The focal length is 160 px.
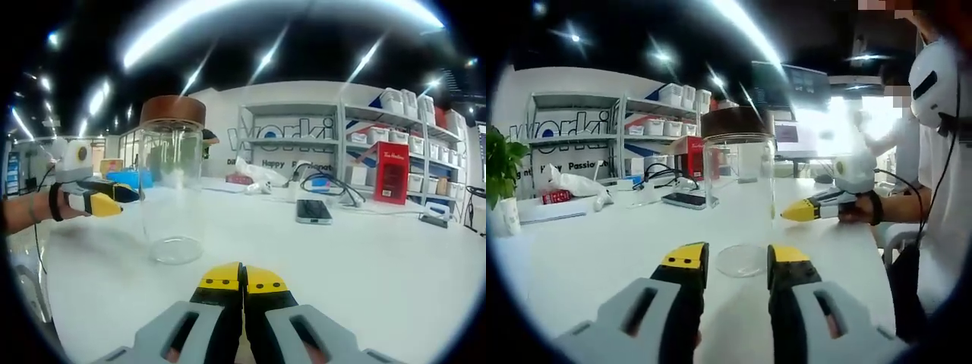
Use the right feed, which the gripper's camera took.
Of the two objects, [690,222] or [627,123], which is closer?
[690,222]

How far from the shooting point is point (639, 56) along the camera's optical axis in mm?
1765

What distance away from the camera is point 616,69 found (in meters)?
1.737

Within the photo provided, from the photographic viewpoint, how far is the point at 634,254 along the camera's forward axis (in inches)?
7.26

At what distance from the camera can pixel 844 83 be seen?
2746 mm

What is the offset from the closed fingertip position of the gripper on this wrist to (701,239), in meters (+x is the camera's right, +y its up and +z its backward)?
(-0.050, -0.051, -0.124)

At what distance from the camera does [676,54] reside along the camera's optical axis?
2.136 meters

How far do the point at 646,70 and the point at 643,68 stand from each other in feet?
0.294

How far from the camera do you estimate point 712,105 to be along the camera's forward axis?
3339 millimetres

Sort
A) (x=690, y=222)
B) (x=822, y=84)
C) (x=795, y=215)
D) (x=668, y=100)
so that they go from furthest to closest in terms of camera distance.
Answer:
1. (x=668, y=100)
2. (x=822, y=84)
3. (x=690, y=222)
4. (x=795, y=215)

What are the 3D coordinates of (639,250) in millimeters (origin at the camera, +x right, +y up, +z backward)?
(-146, -110, -198)

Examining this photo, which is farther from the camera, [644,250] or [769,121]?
[644,250]

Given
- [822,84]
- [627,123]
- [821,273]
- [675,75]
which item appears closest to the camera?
[821,273]

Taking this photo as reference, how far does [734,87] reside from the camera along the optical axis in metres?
3.537

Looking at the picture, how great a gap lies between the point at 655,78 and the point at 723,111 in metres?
3.310

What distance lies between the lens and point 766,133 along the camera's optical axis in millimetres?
151

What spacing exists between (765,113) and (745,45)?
2929mm

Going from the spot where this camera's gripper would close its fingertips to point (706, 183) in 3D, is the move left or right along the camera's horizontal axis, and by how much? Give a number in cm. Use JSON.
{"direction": "left", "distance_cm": 2.6}

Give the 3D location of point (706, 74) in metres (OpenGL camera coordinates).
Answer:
(-0.588, 2.219, -2.915)

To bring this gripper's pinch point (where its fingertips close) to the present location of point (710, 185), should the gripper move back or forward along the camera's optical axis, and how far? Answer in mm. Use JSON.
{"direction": "forward", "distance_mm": 37}

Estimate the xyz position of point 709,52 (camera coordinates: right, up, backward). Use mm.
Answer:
(-454, 2265, -2238)

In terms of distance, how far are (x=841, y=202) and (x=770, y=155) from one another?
0.173 metres

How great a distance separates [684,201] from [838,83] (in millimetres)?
4269

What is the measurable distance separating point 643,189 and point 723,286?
42.5 centimetres

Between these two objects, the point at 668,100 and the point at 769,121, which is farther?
the point at 668,100

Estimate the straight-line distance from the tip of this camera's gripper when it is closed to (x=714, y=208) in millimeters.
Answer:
46

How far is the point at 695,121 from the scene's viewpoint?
2657 millimetres
